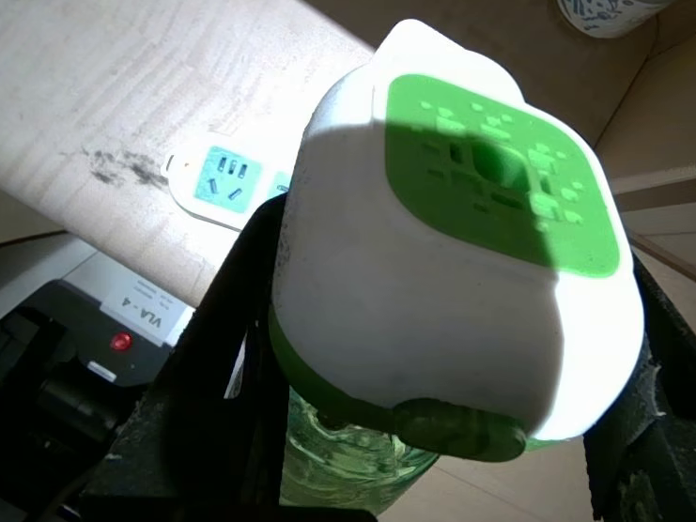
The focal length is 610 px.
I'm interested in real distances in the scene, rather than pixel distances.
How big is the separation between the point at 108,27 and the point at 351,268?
1.286 ft

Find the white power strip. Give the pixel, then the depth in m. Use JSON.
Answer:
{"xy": [220, 185], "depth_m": 0.372}

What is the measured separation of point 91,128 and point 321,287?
0.37 m

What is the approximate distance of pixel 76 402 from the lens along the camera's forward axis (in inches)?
35.35

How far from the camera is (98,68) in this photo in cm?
39.7

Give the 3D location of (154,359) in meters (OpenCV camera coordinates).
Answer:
(-0.281, 0.141, 0.901)

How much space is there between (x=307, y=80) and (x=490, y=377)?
362mm

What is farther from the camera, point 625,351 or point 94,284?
point 94,284

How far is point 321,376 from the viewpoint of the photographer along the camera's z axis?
0.07m

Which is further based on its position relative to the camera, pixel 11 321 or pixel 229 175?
pixel 11 321

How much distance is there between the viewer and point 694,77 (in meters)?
0.35

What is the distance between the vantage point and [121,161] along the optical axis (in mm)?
397

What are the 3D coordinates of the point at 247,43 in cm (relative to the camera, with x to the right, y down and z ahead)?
(-6.7, -14.6, 40.4)

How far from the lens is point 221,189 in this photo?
37.2cm

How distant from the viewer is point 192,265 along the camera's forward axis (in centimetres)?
40.1

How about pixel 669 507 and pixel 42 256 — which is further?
pixel 42 256

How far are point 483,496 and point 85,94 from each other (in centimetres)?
103.9

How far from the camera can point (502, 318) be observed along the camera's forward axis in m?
0.07
